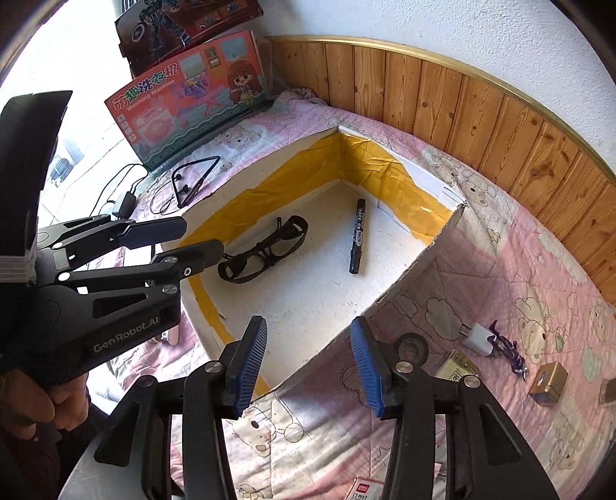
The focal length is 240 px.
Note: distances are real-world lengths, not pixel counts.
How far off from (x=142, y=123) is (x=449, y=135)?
78.9 cm

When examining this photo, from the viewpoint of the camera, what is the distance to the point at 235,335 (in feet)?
0.971

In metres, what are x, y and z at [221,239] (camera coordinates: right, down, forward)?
(-0.127, -0.031, 0.331)

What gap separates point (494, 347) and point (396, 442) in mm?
286

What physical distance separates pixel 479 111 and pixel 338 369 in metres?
0.526

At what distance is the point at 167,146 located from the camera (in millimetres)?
562

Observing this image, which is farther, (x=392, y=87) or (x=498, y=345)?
(x=392, y=87)

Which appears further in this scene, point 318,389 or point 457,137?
point 457,137

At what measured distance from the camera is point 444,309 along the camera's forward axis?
0.923ft

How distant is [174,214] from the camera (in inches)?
17.04

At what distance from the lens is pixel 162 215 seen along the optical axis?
43.7 centimetres

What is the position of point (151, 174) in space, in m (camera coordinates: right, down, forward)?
(-0.434, -0.238, 0.520)

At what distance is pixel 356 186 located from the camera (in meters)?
0.387

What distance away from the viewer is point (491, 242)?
1.044 feet

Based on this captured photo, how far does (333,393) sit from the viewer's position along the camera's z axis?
24.8 centimetres

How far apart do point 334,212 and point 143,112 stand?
23.70 inches

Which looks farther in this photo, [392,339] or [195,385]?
[392,339]

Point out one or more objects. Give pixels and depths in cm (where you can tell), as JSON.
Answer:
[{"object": "black marker", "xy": [357, 240], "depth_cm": 33.4}, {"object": "white charger plug", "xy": [477, 336], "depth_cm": 23.8}, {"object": "tape roll", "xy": [414, 347], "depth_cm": 25.9}, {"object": "small gold box", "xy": [548, 383]}]
